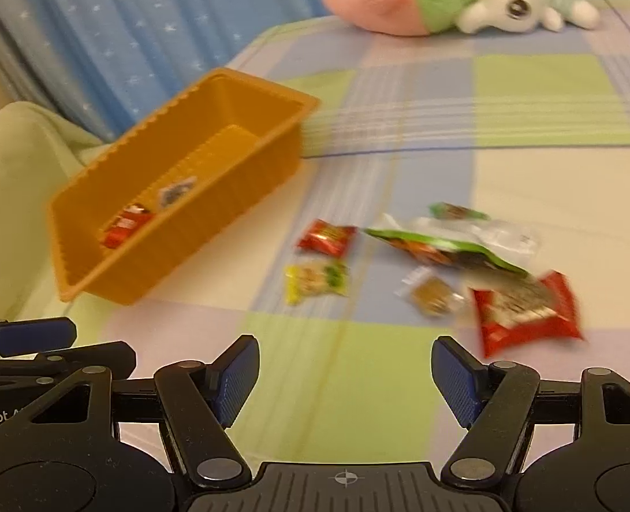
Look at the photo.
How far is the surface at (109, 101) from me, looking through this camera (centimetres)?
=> 116.4 centimetres
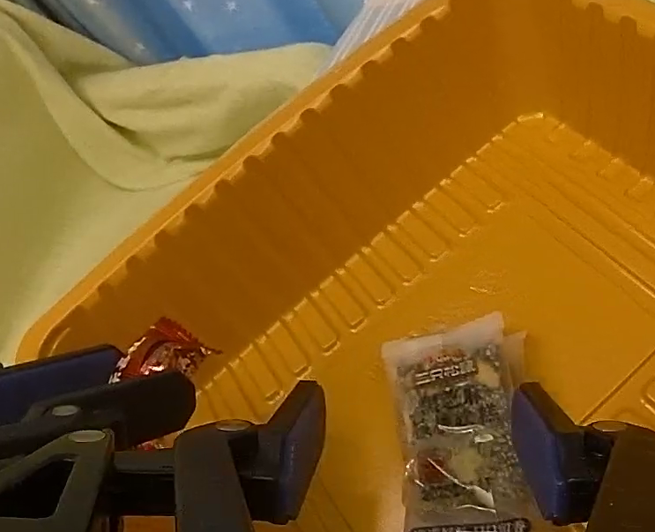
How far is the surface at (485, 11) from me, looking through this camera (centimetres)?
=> 25.7 centimetres
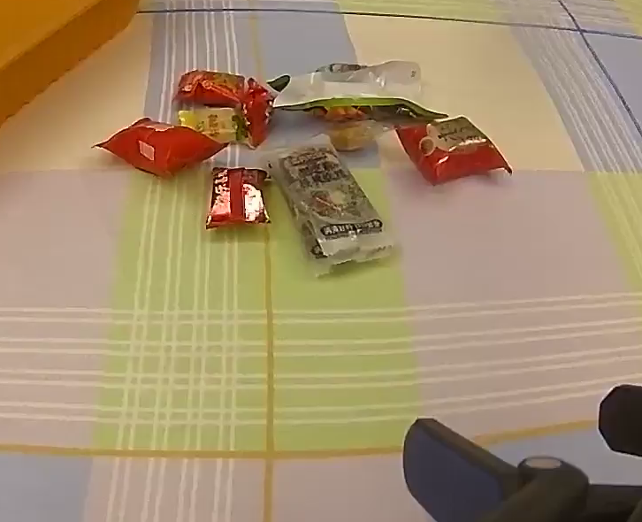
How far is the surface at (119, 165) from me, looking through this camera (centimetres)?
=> 37.4 centimetres
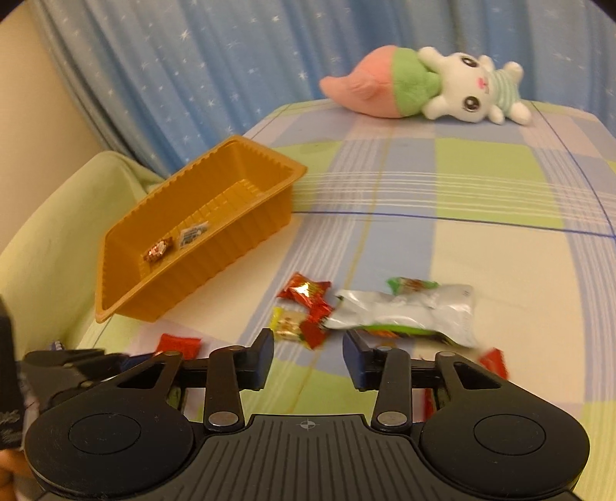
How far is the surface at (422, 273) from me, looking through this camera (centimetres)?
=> 23.8 centimetres
